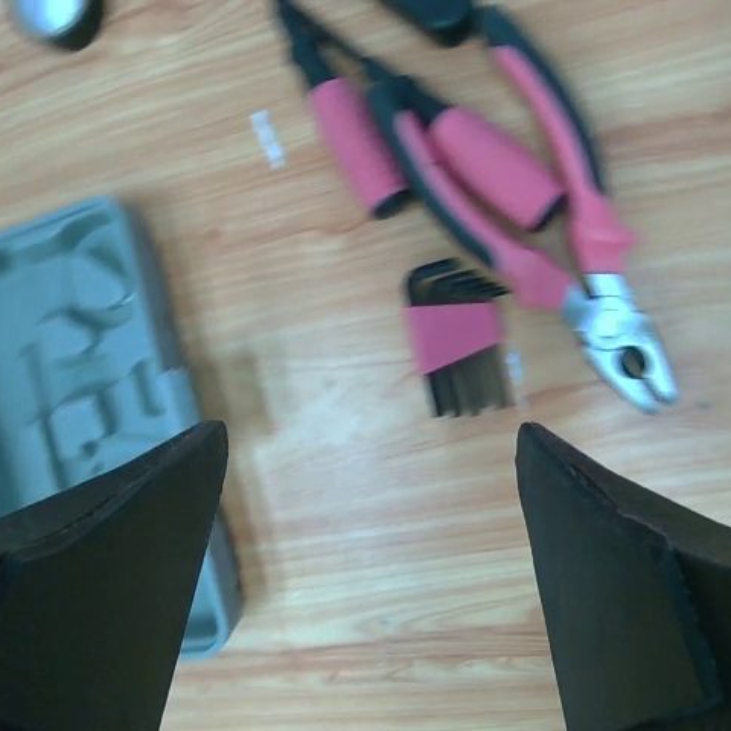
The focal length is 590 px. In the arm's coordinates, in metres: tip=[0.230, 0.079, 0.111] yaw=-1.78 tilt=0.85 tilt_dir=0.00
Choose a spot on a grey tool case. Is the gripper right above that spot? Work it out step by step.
Grey tool case: at (52, 376)
Where the gripper would land: (433, 399)
Gap right in the picture ≈ -0.180 m
Gap up in the picture ≈ 0.007 m
Picture right, in the arm's axes = (cos(yaw), sin(yaw)) = (cos(-1.78), sin(-1.78)) = (-0.208, -0.978)
Picture up, in the arm's axes = (-sin(yaw), cos(yaw)) = (0.978, -0.208)
Move = gap right * picture right + gap up * picture up = -0.180 * (-0.208, -0.978) + 0.007 * (0.978, -0.208) = (0.044, 0.175) m
Goal = tip + move = (0.230, 0.079) + (0.044, 0.175) = (0.274, 0.254) m
Length of the move = sqrt(0.044^2 + 0.175^2) = 0.180 m
Lined up (within 0.02 m)? 0.180 >= 0.02, so no
